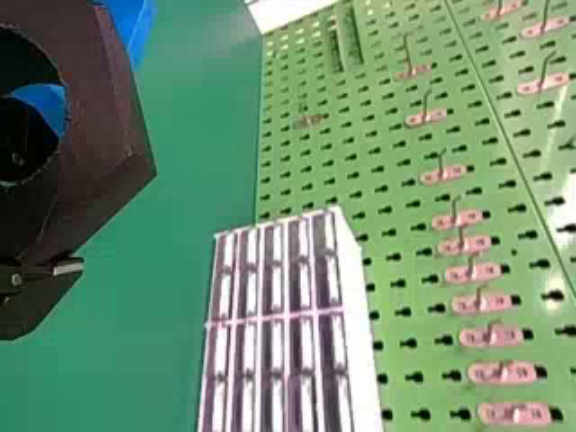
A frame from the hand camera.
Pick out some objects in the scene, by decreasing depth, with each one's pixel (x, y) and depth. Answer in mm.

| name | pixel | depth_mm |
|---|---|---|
| pink pegboard hook | [413, 71] | 874 |
| pink pegboard hook | [425, 116] | 791 |
| pink pegboard hook | [546, 24] | 773 |
| pink pegboard hook | [443, 173] | 712 |
| pink pegboard hook | [546, 81] | 710 |
| pink pegboard hook | [463, 218] | 653 |
| pink pegboard hook | [459, 245] | 633 |
| pink pegboard hook | [474, 272] | 602 |
| pink pegboard hook | [490, 303] | 569 |
| pink pegboard hook | [495, 333] | 547 |
| pink pegboard hook | [503, 371] | 521 |
| blue plastic object | [134, 18] | 432 |

